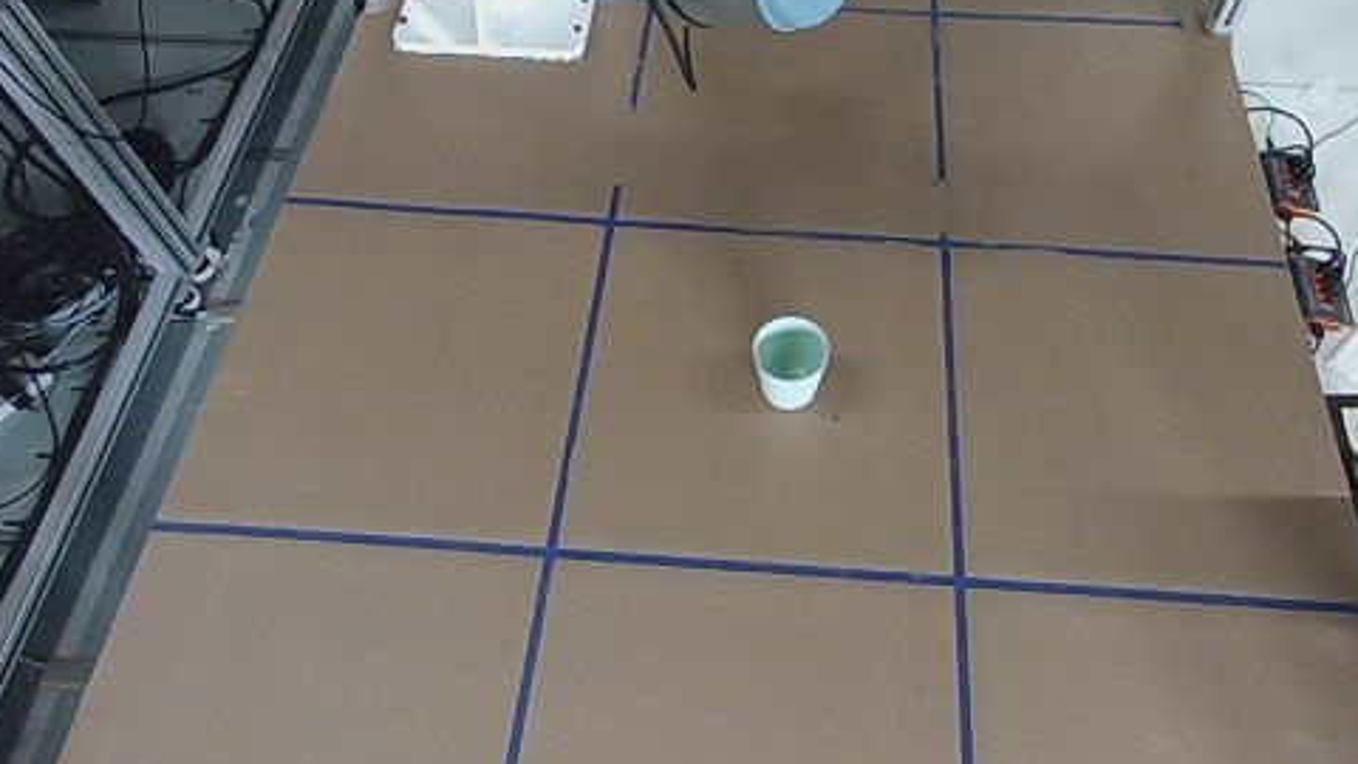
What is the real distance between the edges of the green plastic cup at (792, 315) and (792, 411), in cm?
10.2
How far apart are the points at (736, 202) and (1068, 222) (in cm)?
39.9
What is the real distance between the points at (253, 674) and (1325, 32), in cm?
164.6
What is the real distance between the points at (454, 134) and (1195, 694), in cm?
103.4
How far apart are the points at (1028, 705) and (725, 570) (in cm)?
30.1
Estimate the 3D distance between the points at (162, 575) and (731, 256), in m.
0.66
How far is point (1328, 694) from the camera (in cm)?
94.7
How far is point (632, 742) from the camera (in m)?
0.93
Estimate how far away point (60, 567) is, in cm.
180.8
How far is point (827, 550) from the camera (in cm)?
102.3
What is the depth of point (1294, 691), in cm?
94.6
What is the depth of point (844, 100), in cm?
136.6
